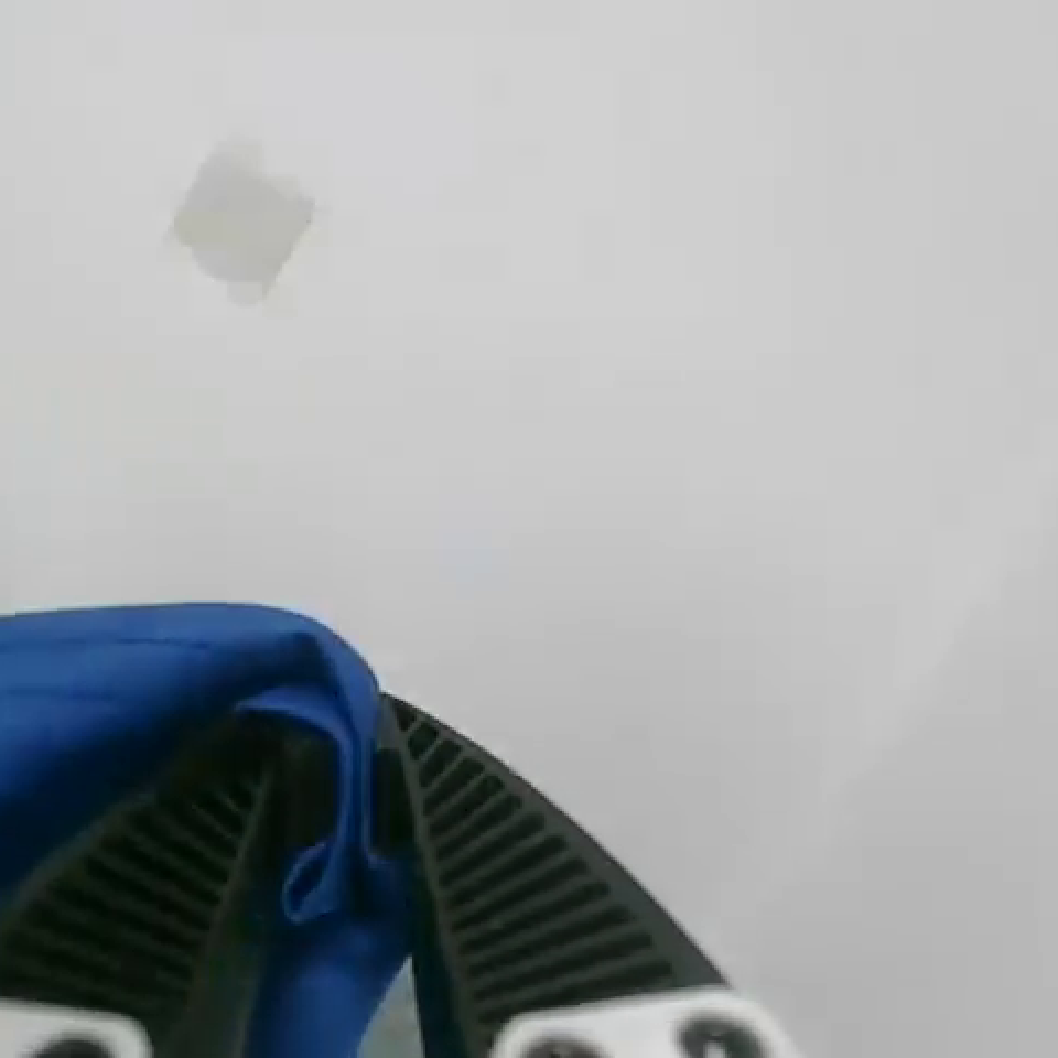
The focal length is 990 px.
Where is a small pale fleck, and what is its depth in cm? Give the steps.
Location: (243, 219)
Edge pixels: (202, 266), (276, 179)
Apparent span = √((276 - 202)² + (266 - 179)²) = 114 px
Actual span ≈ 6.0 cm
Depth = focal length × actual span / apparent span = 990 × 6.0 / 114 = 52.1 cm
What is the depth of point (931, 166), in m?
0.581
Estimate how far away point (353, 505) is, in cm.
57.7
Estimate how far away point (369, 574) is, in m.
0.592
